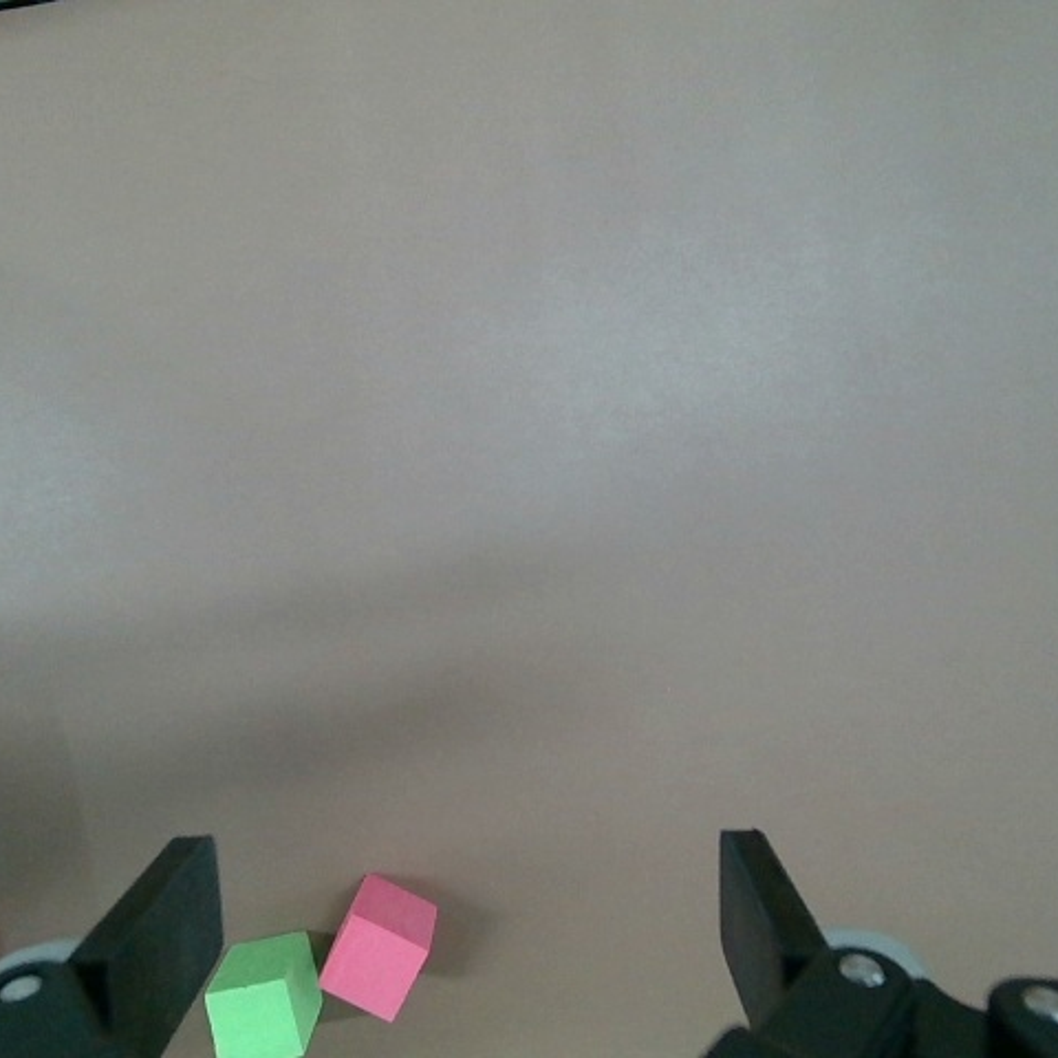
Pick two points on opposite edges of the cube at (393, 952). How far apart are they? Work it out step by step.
True size: about 6.1 cm
Edges: (342, 928), (422, 966)
Size in pixels = sqrt((422 - 342)^2 + (966 - 928)^2) = 89 px
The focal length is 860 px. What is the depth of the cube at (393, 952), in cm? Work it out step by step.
Distance from the camera = focal length * true size / size in pixels = 860 * 6.1 / 89 = 58.9 cm
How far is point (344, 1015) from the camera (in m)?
0.651
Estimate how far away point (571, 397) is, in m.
0.600
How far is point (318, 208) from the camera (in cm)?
59.1
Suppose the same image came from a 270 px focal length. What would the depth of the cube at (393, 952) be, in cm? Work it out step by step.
Distance from the camera = focal length * true size / size in pixels = 270 * 6.1 / 89 = 18.5 cm
